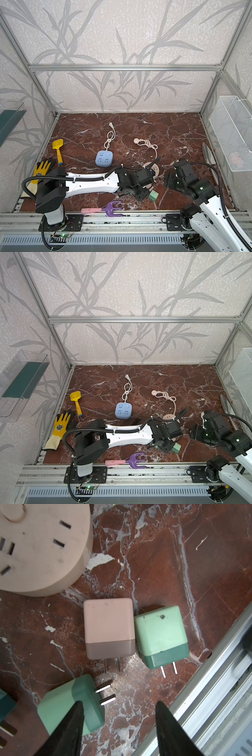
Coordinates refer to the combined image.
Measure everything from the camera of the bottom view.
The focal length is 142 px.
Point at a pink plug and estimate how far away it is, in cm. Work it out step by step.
Position in the image: (108, 628)
Edge pixels: (85, 635), (134, 632)
Apparent size = √((134 - 85)² + (635 - 632)²) = 49 px
Physical size ≈ 4.0 cm
Depth = focal length × physical size / apparent size = 142 × 4.0 / 49 = 11.6 cm
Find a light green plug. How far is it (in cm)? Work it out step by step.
Position in the image: (162, 637)
Edge pixels: (154, 610), (167, 664)
Apparent size = √((167 - 154)² + (664 - 610)²) = 56 px
Physical size ≈ 4.6 cm
Depth = focal length × physical size / apparent size = 142 × 4.6 / 56 = 11.7 cm
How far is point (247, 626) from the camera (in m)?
0.16
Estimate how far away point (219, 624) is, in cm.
15.6
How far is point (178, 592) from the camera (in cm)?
14.5
